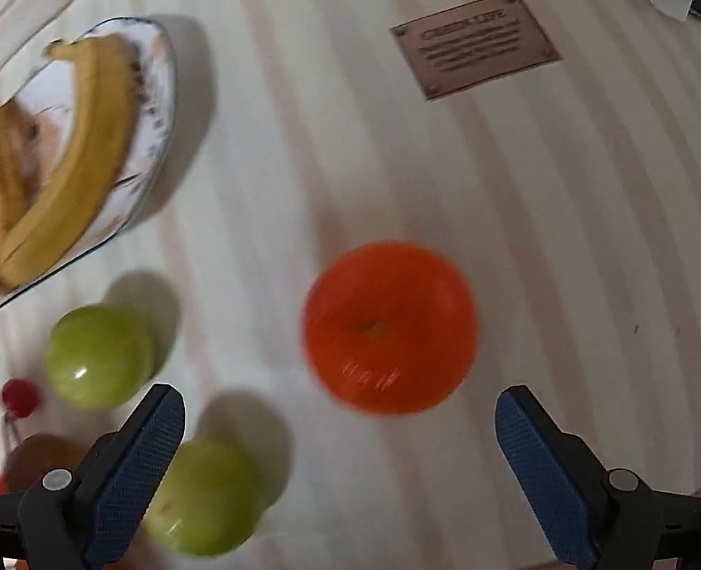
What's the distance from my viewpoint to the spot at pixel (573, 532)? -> 63mm.
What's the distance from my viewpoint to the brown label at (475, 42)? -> 183mm.
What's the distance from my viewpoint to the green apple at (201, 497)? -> 148mm.
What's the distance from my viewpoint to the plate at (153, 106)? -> 210mm.
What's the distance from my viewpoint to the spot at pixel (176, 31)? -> 225mm.
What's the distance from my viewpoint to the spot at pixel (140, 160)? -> 209mm.
